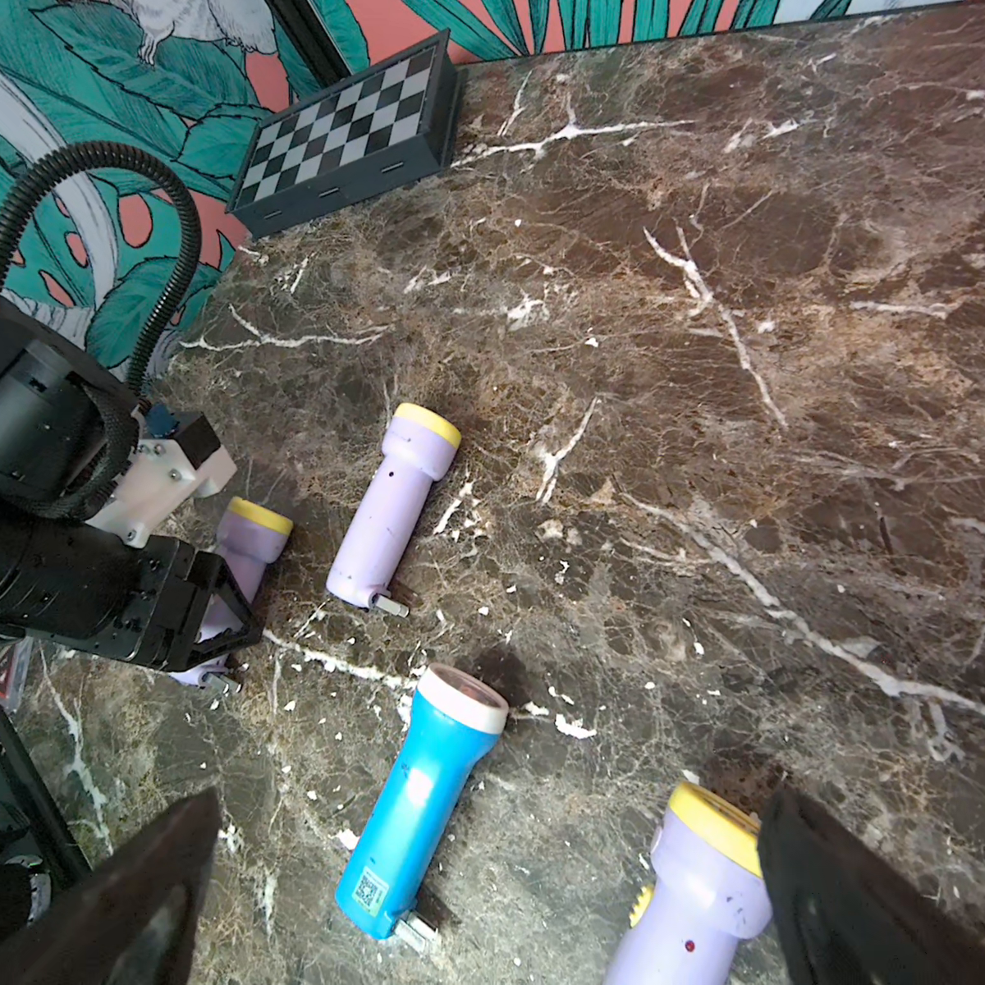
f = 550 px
Distance, please: fingertips to the blue flashlight at column 414, row 818.
Around 194 mm to the blue flashlight at column 414, row 818.
